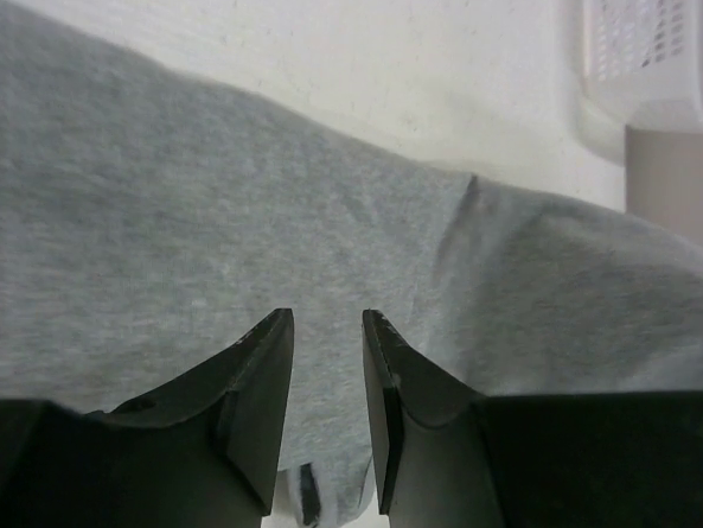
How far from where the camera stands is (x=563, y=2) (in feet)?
1.57

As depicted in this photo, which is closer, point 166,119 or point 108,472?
point 108,472

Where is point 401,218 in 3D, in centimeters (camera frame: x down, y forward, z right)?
(-2.8, 28.5, 3.0)

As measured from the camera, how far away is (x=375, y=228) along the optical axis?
0.27 metres

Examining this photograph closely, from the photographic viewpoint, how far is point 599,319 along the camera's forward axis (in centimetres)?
27.0

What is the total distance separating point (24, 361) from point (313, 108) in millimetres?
171

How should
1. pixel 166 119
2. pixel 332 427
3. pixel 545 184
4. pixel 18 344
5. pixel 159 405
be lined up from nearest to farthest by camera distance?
pixel 159 405, pixel 18 344, pixel 166 119, pixel 332 427, pixel 545 184

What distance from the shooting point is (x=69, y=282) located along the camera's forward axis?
16.1cm

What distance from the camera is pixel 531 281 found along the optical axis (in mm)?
303

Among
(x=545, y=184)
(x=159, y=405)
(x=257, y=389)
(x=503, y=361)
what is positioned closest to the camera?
(x=159, y=405)

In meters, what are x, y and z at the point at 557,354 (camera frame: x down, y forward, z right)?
(0.055, 0.282, 0.125)

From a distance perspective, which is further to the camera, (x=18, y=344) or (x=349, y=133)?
(x=349, y=133)

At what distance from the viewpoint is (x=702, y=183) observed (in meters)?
0.62

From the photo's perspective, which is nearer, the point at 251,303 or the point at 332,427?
the point at 251,303

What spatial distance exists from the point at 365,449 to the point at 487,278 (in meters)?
0.14

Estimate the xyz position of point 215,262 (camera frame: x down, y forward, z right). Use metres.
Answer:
(-0.001, 0.207, -0.061)

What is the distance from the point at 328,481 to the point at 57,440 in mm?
241

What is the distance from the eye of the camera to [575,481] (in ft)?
0.10

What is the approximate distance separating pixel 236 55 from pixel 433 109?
15.3 cm

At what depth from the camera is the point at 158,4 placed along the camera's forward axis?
0.601 ft

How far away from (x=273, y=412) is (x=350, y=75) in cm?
20.1

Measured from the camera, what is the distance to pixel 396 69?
0.945 feet

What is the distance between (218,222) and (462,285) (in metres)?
0.18
